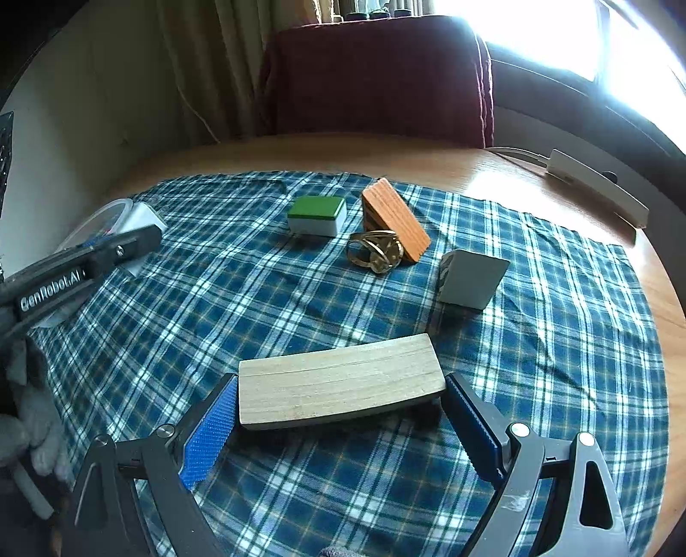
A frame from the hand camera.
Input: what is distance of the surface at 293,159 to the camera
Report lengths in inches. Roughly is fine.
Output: roughly 12 in
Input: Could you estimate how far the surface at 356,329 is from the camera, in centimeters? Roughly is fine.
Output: roughly 14 cm
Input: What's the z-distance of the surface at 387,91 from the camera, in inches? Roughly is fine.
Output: roughly 13 in
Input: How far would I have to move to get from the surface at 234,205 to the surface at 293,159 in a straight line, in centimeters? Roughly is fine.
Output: roughly 12 cm
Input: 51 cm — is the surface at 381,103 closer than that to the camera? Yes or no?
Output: yes
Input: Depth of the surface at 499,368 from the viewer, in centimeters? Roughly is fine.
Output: roughly 12 cm
